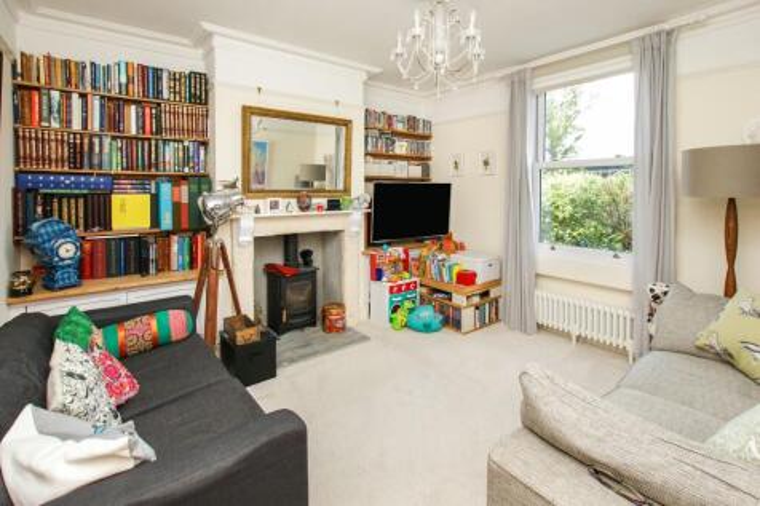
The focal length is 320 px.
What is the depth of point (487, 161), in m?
3.63
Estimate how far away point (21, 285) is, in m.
2.02
